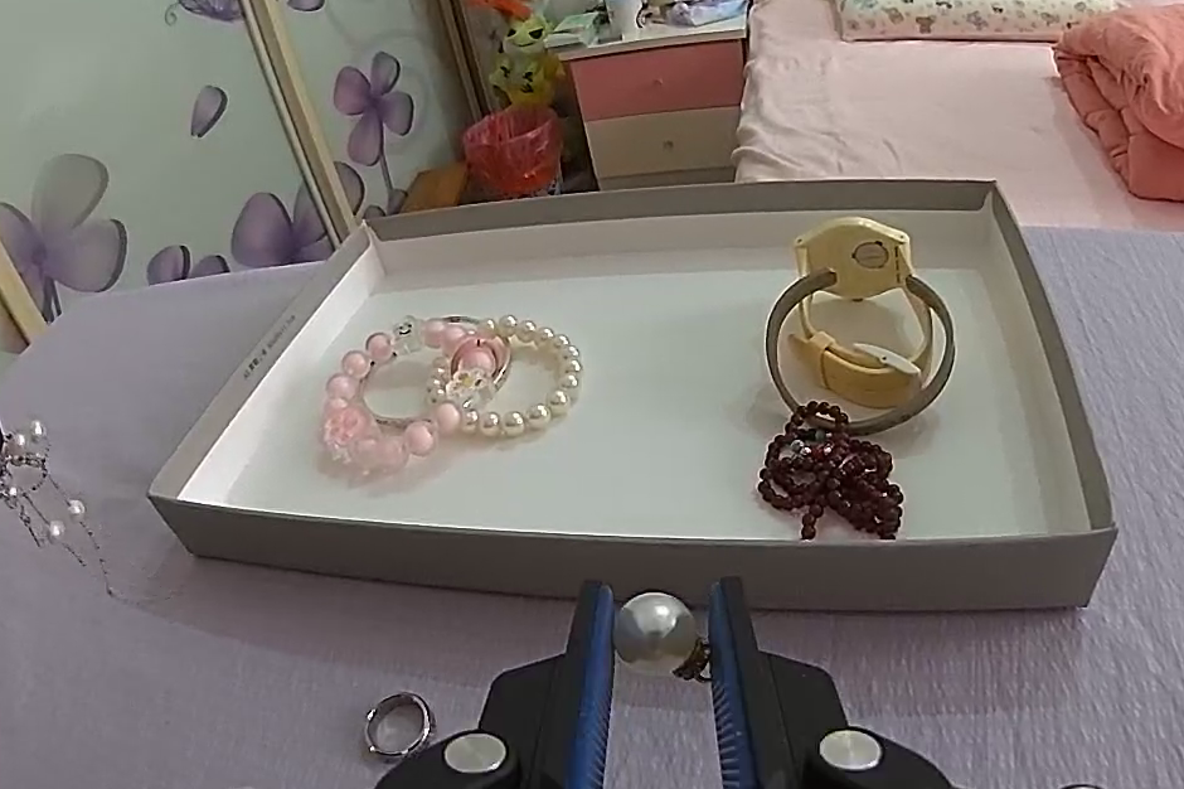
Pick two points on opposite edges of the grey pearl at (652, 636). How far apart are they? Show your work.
True span ≈ 1.4 cm
Edge pixels: (639, 668), (671, 595)
Apparent span = √((671 - 639)² + (668 - 595)²) = 80 px
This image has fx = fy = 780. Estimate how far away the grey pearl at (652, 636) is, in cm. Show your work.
Distance = focal length · true span / apparent span = 780 · 1.4 / 80 = 13.7 cm
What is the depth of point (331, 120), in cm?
155.5
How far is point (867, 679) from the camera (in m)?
0.197
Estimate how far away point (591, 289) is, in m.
0.364
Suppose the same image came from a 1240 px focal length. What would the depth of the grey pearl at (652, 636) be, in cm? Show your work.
Distance = focal length · true span / apparent span = 1240 · 1.4 / 80 = 21.7 cm
